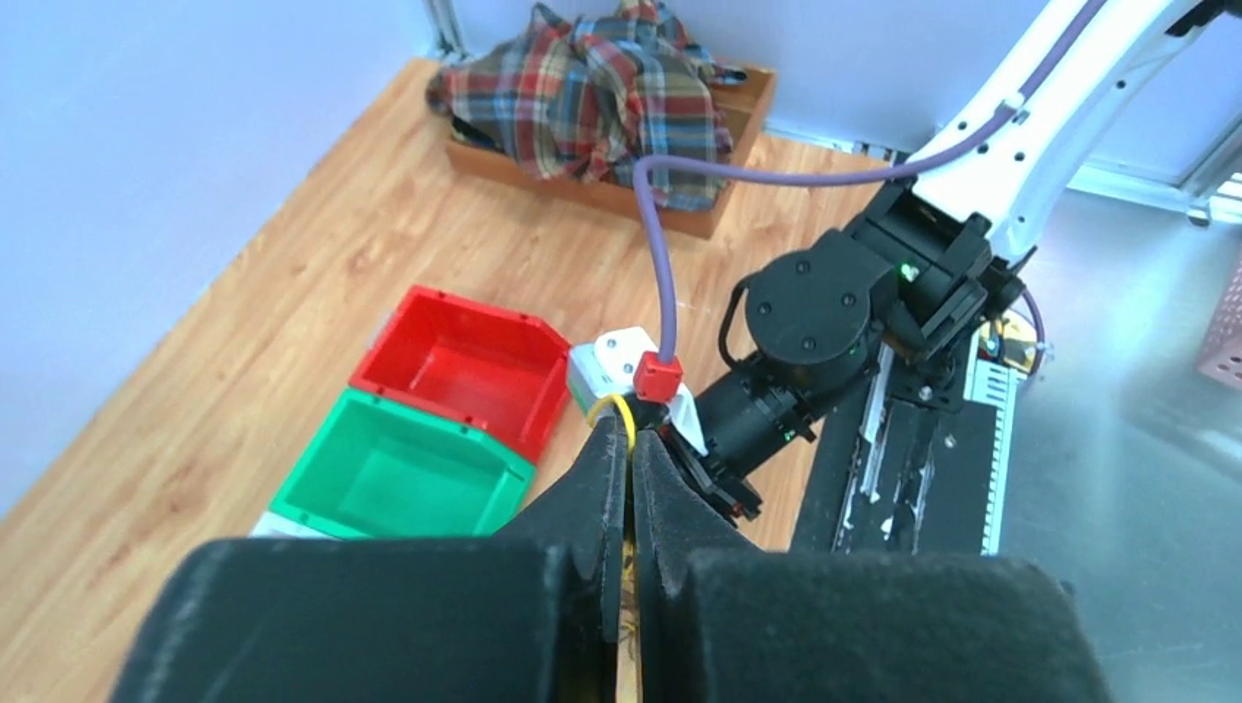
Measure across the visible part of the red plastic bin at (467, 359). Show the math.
Physical size ≈ 18.4 cm
Edges: (385, 327), (565, 403)
Size in pixels = √((565 - 385)² + (403 - 327)²) = 195 px
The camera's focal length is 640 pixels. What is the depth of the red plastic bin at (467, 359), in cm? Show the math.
Depth = focal length × physical size / size in pixels = 640 × 18.4 / 195 = 60.4 cm
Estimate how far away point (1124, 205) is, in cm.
73.0
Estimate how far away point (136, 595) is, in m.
0.558
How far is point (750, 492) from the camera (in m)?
0.378
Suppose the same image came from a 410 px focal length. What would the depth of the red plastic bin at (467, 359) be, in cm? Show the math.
Depth = focal length × physical size / size in pixels = 410 × 18.4 / 195 = 38.7 cm
